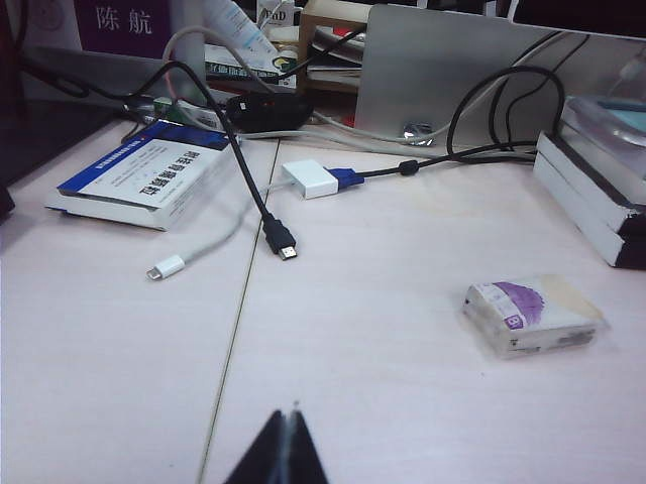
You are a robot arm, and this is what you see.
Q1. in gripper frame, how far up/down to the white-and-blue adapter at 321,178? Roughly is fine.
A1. Down 0.10 m

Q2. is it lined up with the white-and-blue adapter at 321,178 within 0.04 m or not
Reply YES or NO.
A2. NO

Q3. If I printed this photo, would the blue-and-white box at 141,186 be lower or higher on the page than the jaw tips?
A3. Higher

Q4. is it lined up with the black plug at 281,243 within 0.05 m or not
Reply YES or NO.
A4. NO

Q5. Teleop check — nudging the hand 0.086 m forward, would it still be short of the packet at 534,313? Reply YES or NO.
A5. YES

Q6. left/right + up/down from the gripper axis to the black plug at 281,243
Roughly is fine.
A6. Left 0.04 m and down 0.11 m

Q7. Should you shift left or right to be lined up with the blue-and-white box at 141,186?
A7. Left

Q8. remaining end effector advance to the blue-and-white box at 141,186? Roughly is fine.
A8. Roughly 0.32 m

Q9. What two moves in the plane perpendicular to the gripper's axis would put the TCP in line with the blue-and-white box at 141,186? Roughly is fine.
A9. Left 0.16 m and down 0.07 m

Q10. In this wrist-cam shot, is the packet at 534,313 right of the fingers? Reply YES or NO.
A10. YES

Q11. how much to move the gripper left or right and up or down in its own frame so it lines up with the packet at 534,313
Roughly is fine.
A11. Right 0.14 m and down 0.11 m

